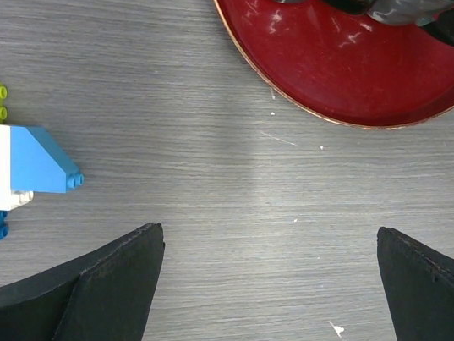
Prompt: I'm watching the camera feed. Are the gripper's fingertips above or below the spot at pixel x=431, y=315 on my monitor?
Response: above

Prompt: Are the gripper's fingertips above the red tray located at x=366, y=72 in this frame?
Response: no

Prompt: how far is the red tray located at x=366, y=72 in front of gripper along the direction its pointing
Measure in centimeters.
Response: 21.5

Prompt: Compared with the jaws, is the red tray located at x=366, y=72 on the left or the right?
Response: right

